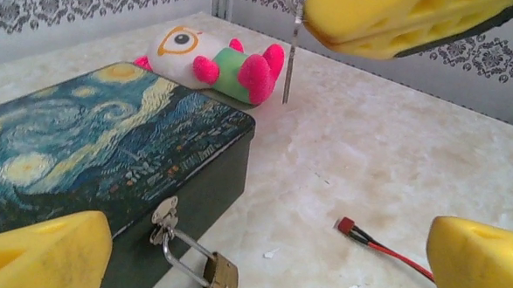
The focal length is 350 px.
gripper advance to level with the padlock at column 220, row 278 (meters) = 0.097
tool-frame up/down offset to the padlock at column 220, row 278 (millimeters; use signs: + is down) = 147
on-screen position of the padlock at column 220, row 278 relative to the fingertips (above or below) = below
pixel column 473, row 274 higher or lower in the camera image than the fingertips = lower
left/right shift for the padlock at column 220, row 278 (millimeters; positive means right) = -34
